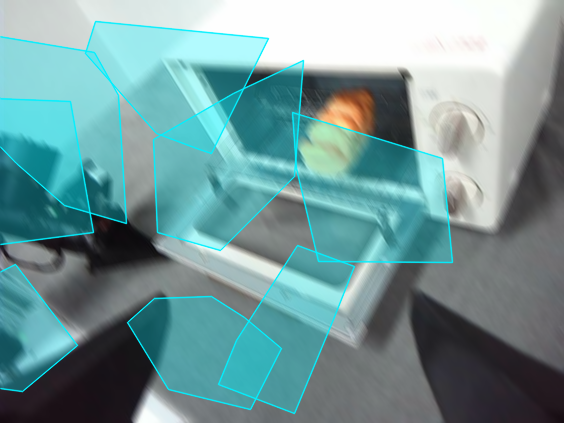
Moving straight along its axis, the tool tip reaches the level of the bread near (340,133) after 29.4 centimetres.
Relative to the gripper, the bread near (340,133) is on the right.
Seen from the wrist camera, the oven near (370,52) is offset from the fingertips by 6.4 centimetres right.
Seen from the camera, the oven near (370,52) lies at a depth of 31.8 centimetres.
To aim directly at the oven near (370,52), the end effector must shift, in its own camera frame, up.
